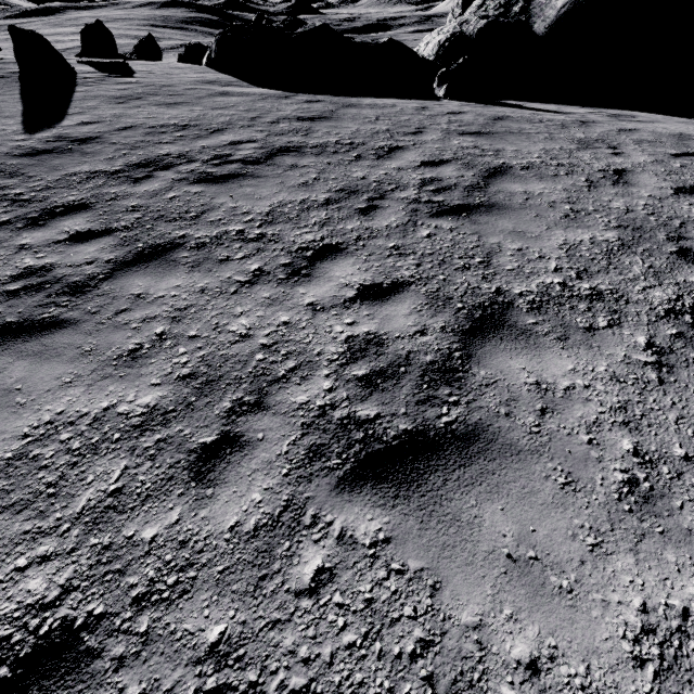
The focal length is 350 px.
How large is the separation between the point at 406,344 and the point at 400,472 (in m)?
1.26

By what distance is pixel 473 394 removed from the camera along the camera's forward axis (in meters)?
2.88

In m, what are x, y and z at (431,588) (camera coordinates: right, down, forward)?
(0.47, 1.36, 1.96)

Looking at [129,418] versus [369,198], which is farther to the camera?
[369,198]

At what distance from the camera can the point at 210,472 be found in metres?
2.45

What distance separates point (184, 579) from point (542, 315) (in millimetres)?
3728

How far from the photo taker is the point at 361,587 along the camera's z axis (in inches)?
77.4

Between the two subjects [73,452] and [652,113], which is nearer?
[73,452]

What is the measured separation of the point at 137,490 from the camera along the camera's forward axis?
2361mm

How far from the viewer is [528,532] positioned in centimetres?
214

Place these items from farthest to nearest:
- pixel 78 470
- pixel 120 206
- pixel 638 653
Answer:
pixel 120 206, pixel 78 470, pixel 638 653

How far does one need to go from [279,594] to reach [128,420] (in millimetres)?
1764

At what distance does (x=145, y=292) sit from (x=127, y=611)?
3042 mm

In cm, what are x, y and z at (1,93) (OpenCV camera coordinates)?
(-1014, -743, 1019)

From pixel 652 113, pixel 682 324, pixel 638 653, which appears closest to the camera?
pixel 638 653

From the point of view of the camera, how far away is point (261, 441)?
260 cm

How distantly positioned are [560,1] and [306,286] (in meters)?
20.3

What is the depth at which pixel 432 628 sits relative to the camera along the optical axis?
1834 mm

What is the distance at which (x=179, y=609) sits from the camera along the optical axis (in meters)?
1.91

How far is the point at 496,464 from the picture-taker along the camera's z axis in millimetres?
2451

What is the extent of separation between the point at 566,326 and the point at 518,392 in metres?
1.09

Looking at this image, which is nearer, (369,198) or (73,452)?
(73,452)

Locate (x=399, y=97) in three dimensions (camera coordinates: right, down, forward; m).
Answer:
(1.99, -9.48, 13.16)
